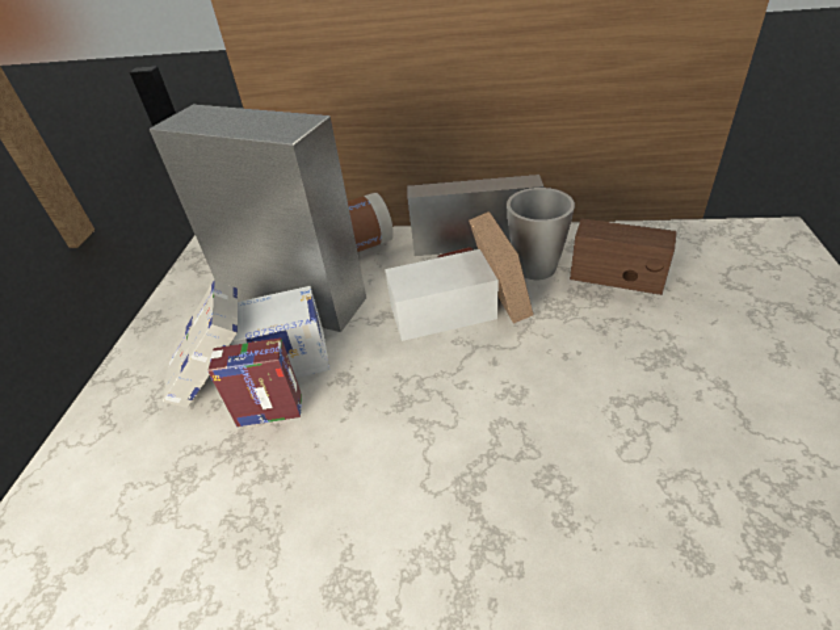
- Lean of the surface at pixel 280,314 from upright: 90°
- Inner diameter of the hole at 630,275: 15 mm
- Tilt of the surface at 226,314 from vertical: 47°
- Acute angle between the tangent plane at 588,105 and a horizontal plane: 90°
